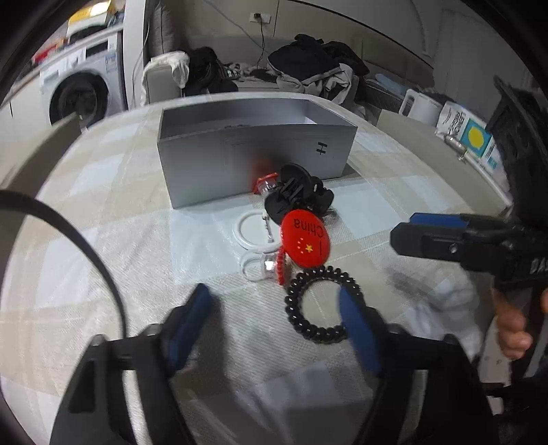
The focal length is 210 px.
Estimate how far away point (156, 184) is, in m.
0.188
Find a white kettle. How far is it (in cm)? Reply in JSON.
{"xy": [425, 109], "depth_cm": 61.9}
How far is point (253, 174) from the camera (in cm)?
17.7
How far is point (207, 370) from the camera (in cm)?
9.2
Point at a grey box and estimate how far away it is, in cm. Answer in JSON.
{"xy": [215, 149], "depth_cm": 14.4}
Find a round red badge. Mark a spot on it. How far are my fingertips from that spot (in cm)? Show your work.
Where the fingertips would meet: at (273, 288), depth ≈ 13.1 cm
Round red badge: at (305, 238), depth ≈ 14.0 cm
Forward = object depth - fingertip depth = 14.0 - 13.1 = 0.9 cm
Right of the fingertips ≈ 2.1 cm
Down from the fingertips ≈ -3.1 cm
Straight-line distance = √(forward² + right² + down²) = √(0.9² + 2.1² + (-3.1)²) = 3.9 cm
